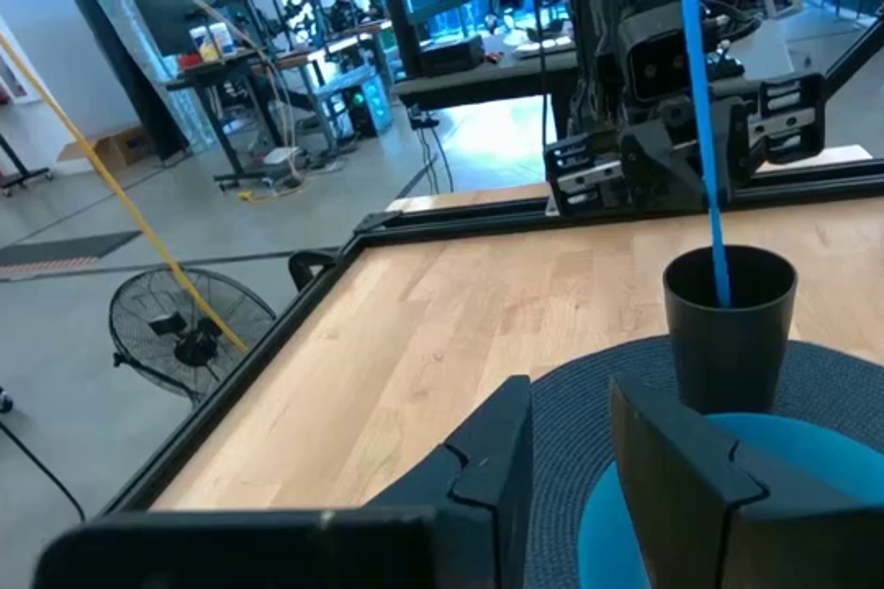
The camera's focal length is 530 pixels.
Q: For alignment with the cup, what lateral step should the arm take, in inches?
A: Right by 4.3 inches
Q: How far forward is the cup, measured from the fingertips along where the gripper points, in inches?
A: 7.0 inches
